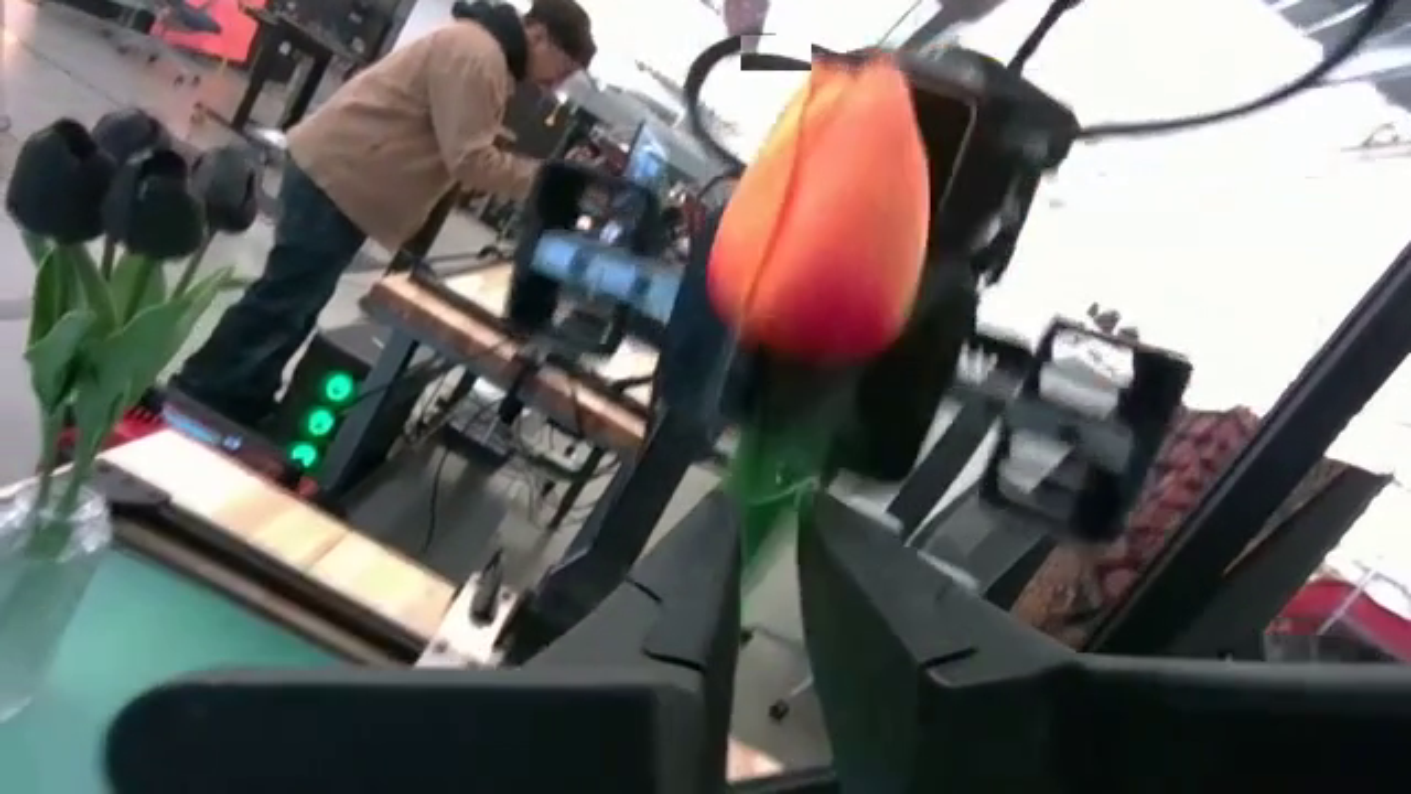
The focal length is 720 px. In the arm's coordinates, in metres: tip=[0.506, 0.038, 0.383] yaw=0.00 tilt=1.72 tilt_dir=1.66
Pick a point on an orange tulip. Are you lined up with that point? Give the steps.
Orange tulip: pixel (821, 239)
Going straight down, the gripper lands: below the picture
Gap right in the picture ≈ -0.017 m
Gap up in the picture ≈ 0.009 m
Picture right, in the arm's axes = (cos(yaw), sin(yaw)) = (cos(0.00), sin(0.00)) = (1.000, 0.000)
Picture up, in the arm's axes = (-sin(yaw), cos(yaw)) = (0.000, 1.000)
Move = gap right × picture right + gap up × picture up = -0.017 × (1.000, 0.000) + 0.009 × (0.000, 1.000) = (-0.017, 0.009) m
New position = tip + move = (0.506, 0.038) + (-0.017, 0.009) = (0.489, 0.047) m
Distance to move = √((-0.017)² + 0.009²) = 0.019 m
Lined up (within 0.02 m)? 0.019 < 0.02, so yes
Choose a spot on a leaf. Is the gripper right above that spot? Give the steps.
Leaf: pixel (51, 356)
Going straight down, the gripper lands: below the picture
Gap right in the picture ≈ -0.255 m
Gap up in the picture ≈ 0.199 m
Picture right, in the arm's axes = (cos(yaw), sin(yaw)) = (cos(0.00), sin(0.00)) = (1.000, 0.000)
Picture up, in the arm's axes = (-sin(yaw), cos(yaw)) = (0.000, 1.000)
Move = gap right × picture right + gap up × picture up = -0.255 × (1.000, 0.000) + 0.199 × (0.000, 1.000) = (-0.255, 0.199) m
New position = tip + move = (0.506, 0.038) + (-0.255, 0.199) = (0.251, 0.237) m
Distance to move = √((-0.255)² + 0.199²) = 0.323 m
Lined up (within 0.02 m)? 0.323 ≥ 0.02, so no
